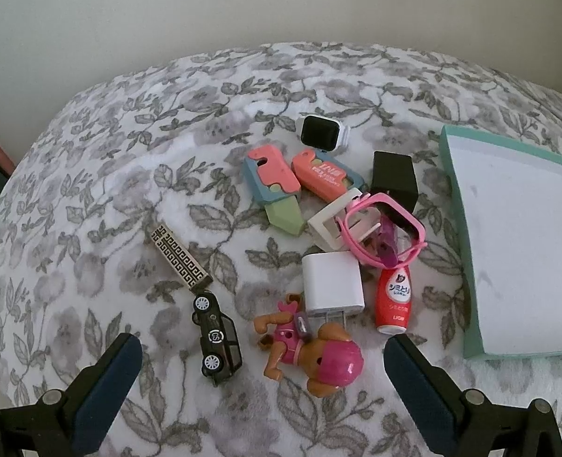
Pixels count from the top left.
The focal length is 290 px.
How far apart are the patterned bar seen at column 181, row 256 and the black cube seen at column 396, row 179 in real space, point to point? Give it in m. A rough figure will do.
About 0.20 m, straight-line.
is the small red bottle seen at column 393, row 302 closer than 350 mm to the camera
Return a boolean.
true
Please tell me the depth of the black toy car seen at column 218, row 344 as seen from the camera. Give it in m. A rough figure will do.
I'd estimate 0.18 m.
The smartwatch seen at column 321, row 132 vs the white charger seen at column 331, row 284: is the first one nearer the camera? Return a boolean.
false
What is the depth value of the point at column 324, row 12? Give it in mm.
Looks like 438 mm.
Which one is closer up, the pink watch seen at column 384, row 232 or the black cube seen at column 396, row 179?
The pink watch is closer.
